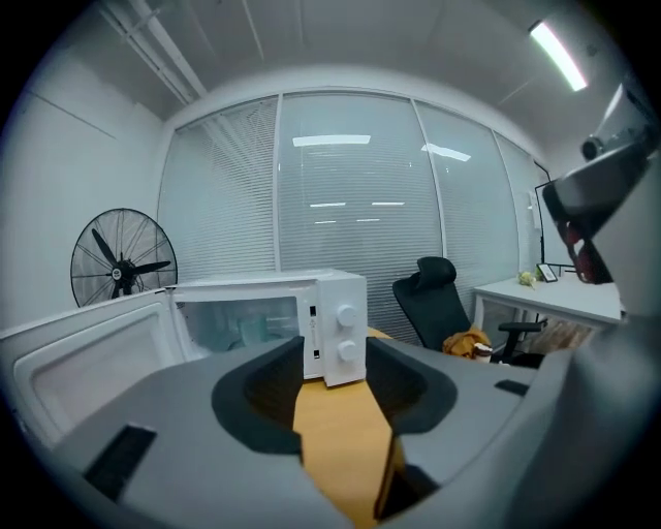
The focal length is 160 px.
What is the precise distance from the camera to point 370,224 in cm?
91.3

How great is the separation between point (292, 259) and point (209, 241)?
0.591 metres

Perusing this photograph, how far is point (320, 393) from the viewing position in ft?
0.936

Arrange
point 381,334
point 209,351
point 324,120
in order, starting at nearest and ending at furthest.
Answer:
1. point 209,351
2. point 381,334
3. point 324,120

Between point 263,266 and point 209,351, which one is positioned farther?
point 263,266

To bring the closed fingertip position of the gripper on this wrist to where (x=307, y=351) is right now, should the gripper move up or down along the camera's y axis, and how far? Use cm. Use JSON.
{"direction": "down", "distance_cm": 14.0}

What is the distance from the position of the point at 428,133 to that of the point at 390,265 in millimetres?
1111

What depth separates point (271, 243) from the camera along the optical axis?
88.9cm

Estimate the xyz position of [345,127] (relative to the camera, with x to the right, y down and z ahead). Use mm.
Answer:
(89, -948, 880)

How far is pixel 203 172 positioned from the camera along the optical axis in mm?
837

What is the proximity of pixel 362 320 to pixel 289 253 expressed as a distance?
69.2cm

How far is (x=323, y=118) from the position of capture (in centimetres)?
86.9

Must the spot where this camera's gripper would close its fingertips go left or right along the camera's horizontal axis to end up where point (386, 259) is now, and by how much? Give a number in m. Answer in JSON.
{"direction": "right", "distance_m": 0.323}

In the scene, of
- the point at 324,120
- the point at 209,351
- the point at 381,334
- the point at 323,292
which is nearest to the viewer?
the point at 323,292

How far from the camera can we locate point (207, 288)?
263 mm

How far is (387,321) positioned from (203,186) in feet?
5.102

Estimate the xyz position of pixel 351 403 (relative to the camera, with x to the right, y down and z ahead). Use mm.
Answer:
(38, 283, 251)

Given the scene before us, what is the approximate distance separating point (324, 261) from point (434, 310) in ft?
2.198

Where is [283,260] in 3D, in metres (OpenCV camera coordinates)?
(-0.290, -0.016, 0.895)

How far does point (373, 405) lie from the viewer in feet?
0.785

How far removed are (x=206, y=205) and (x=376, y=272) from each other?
1213 mm

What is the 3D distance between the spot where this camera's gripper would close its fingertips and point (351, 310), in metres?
0.179

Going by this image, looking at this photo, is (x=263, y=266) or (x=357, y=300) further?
(x=263, y=266)

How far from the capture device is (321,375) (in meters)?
0.317

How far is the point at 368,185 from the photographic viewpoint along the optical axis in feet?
2.965

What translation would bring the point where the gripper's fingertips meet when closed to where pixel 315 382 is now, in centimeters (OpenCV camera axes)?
(-4.9, 23.3, 20.9)

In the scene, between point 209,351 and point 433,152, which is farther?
point 433,152
